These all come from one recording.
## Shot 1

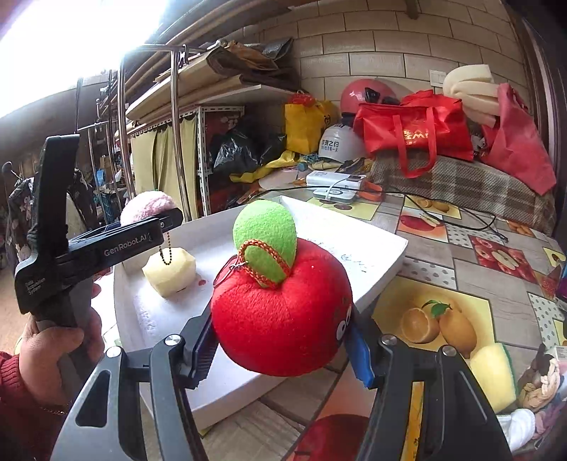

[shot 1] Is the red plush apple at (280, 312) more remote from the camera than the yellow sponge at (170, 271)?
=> no
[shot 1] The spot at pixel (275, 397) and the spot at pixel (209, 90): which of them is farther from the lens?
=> spot at pixel (209, 90)
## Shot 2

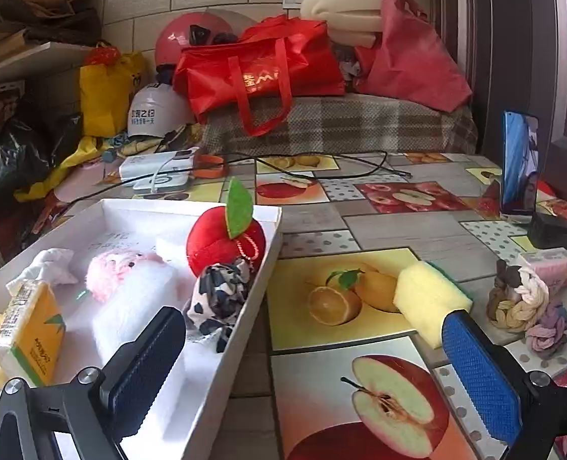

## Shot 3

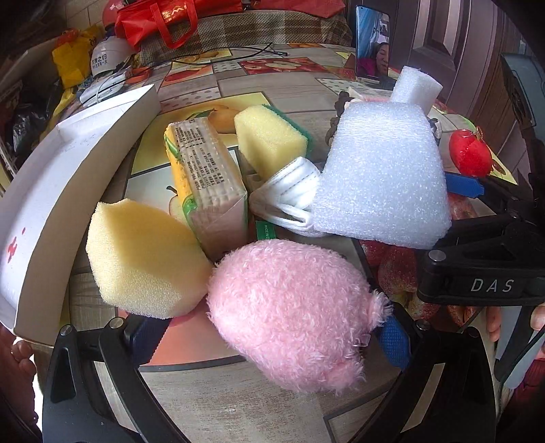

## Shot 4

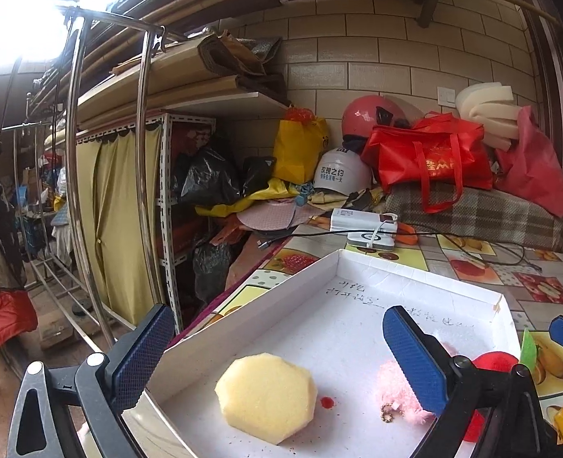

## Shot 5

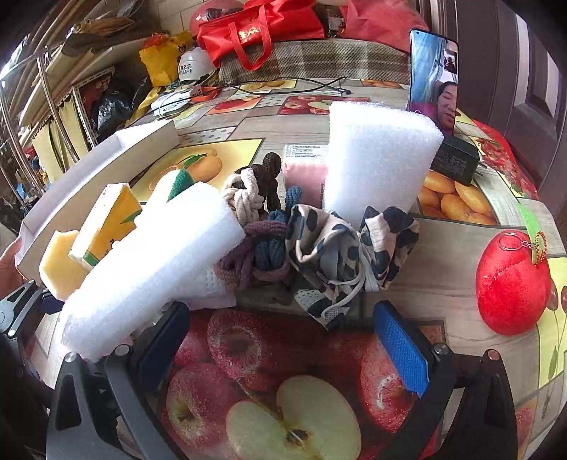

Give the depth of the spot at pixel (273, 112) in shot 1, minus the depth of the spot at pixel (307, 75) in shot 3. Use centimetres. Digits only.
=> 76.7
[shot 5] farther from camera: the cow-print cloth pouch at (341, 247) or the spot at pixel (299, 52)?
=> spot at pixel (299, 52)
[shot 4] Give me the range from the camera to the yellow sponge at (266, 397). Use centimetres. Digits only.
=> 13.1
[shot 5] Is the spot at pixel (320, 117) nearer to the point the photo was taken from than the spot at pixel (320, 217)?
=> no
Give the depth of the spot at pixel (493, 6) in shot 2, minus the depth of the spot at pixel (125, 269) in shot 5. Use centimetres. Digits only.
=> 47.3
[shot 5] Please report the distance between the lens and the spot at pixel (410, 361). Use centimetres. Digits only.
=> 6.5
